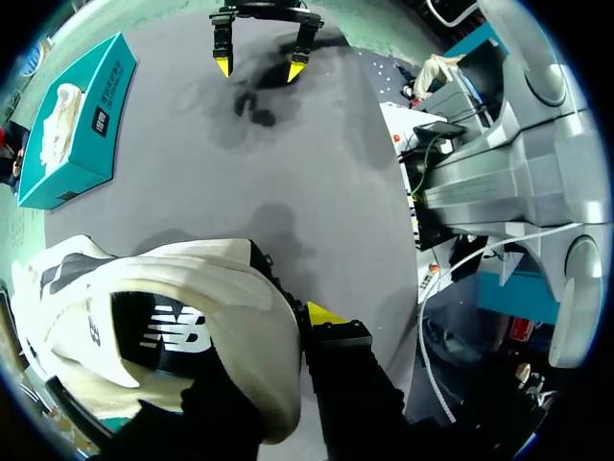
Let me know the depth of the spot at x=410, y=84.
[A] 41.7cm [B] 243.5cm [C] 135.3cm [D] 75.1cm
C

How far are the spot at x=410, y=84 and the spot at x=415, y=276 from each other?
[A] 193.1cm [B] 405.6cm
A

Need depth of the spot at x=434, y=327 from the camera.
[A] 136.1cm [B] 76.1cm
A

